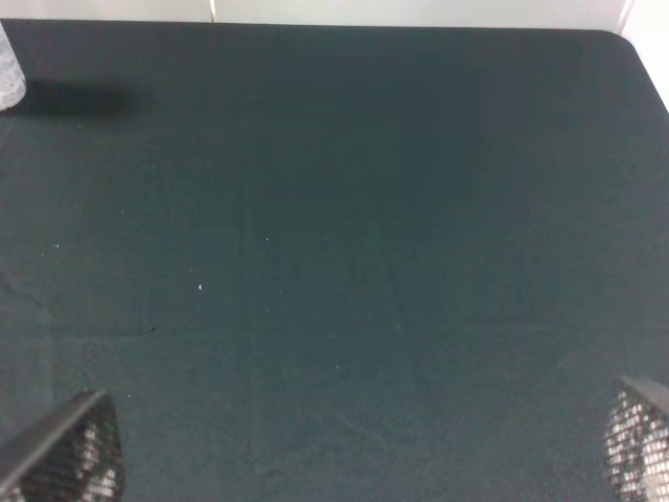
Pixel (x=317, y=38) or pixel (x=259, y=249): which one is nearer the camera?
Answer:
pixel (x=259, y=249)
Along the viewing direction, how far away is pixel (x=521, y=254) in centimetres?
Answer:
about 47.1 cm
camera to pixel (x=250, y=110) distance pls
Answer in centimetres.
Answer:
about 54.9 cm
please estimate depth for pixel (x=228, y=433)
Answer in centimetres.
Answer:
about 37.7 cm
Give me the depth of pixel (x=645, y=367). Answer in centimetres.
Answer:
about 42.0 cm
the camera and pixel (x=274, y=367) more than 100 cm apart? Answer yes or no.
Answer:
no
